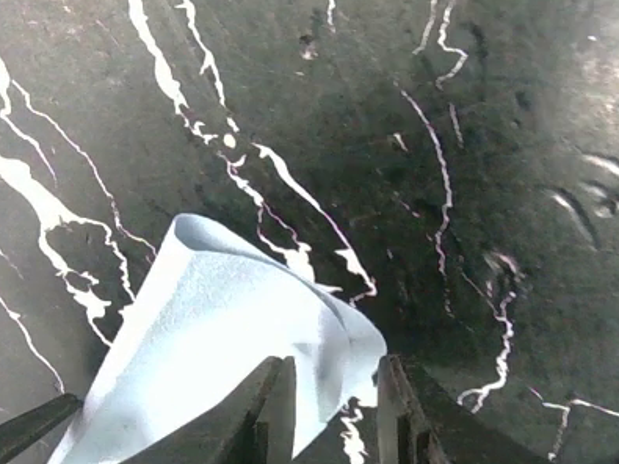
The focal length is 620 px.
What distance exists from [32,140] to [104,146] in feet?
0.063

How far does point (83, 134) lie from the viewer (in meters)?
0.149

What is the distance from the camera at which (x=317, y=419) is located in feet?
0.553

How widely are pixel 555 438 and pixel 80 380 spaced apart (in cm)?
14.1

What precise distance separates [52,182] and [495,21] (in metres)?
0.111

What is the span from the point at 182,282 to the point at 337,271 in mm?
38

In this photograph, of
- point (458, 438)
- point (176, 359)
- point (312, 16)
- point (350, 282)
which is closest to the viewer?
point (458, 438)

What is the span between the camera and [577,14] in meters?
0.109

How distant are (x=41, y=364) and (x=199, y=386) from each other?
2.23 inches

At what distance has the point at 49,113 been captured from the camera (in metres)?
0.149

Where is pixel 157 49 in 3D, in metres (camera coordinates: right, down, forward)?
(-0.031, -0.038, 0.134)

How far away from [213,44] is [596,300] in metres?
0.099

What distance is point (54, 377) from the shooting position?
0.642 ft

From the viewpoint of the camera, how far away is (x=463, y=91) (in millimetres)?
121

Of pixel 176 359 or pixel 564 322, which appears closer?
pixel 564 322

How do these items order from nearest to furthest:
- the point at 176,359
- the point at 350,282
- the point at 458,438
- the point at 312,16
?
the point at 458,438 < the point at 312,16 < the point at 350,282 < the point at 176,359

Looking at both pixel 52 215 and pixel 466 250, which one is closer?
pixel 466 250

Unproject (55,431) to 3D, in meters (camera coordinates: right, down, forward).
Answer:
(-0.086, 0.068, 0.209)

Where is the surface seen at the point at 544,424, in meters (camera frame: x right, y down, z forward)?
(0.061, 0.050, 0.152)

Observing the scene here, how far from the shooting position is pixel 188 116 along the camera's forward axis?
0.140 m

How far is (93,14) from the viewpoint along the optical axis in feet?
0.443

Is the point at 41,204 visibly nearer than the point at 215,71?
No

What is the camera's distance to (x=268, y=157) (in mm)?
139
